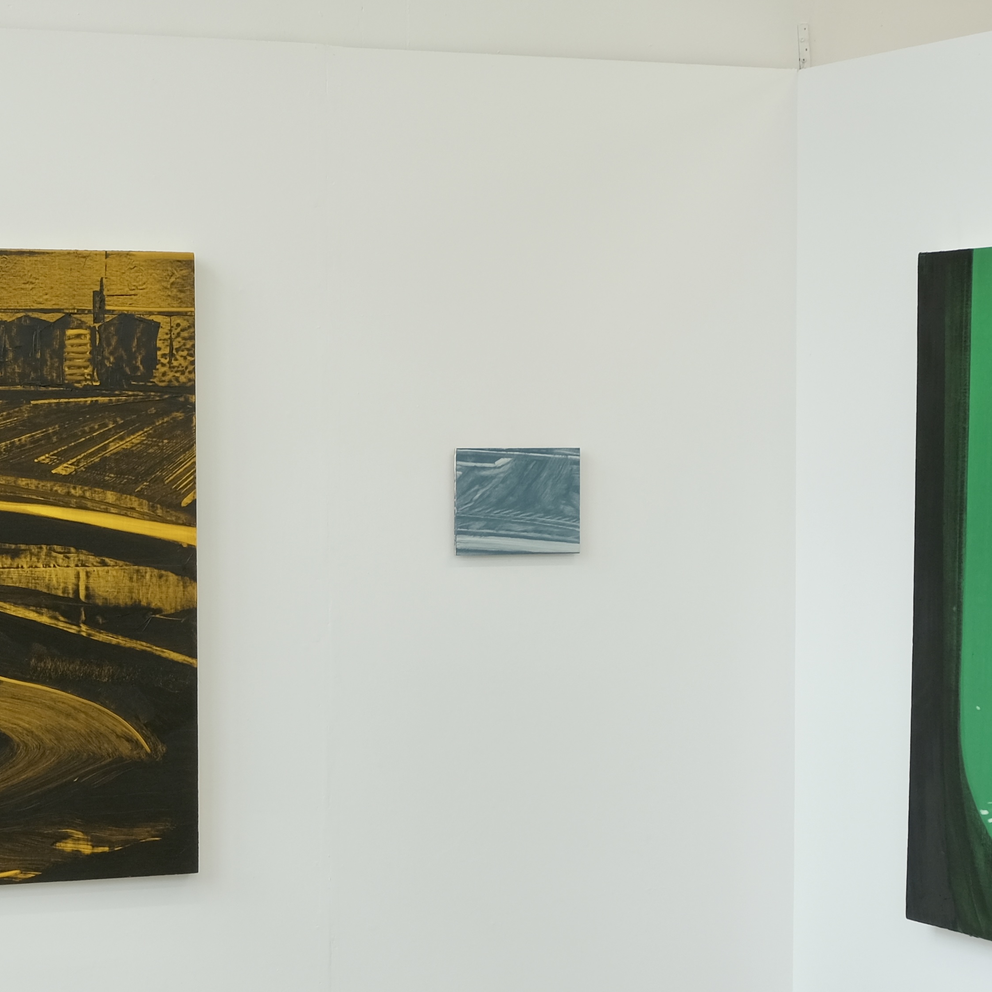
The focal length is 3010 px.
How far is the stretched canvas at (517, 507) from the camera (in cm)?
710.5
